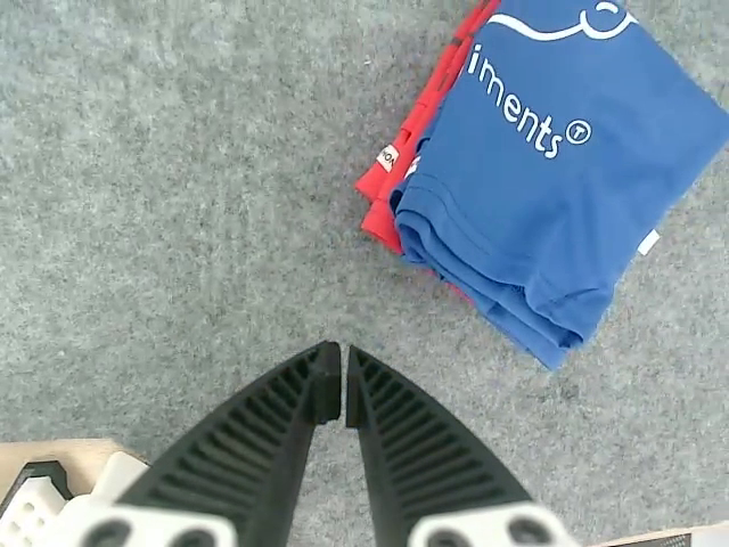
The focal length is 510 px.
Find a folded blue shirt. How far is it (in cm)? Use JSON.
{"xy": [547, 160], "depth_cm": 26.5}
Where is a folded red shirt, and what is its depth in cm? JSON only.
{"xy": [399, 171], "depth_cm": 24.8}
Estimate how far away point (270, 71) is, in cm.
25.5
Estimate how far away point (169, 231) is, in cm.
25.1
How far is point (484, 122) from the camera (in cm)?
24.8
